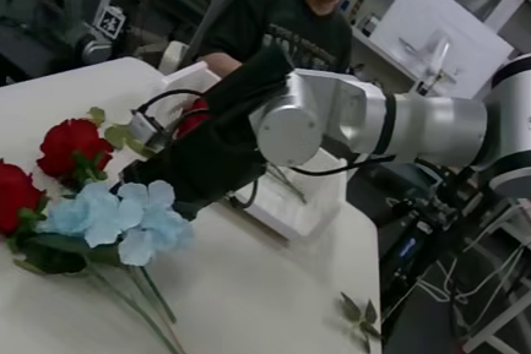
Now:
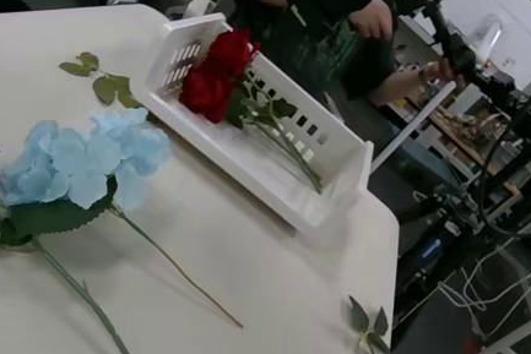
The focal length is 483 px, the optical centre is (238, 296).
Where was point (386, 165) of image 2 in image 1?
[359, 175]
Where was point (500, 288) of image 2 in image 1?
[479, 281]
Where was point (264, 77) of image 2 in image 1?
hidden
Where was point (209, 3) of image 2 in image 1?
[182, 46]
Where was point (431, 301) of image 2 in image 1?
[412, 296]
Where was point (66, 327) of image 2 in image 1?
[124, 332]
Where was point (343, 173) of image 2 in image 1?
[323, 188]
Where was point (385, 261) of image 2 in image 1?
[368, 261]
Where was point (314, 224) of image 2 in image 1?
[304, 233]
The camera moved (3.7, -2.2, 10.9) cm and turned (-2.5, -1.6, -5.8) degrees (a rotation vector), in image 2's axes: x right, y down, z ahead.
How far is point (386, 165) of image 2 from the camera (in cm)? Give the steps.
Same point in image 1: (359, 175)
Lens distortion: small
Without the rotation = (359, 175) rotated by (2.5, 1.6, 5.8) degrees = (388, 165)
Disparity in x = 388 - 386 = 2 px, too small to triangulate
Depth ≈ 393.6 cm
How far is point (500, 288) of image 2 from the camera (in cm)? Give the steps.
Same point in image 1: (479, 281)
Lens distortion: small
Without the rotation = (479, 281) rotated by (2.5, 1.6, 5.8) degrees = (498, 285)
Disparity in y = 285 - 288 = -3 px, too small to triangulate
Depth ≈ 350.3 cm
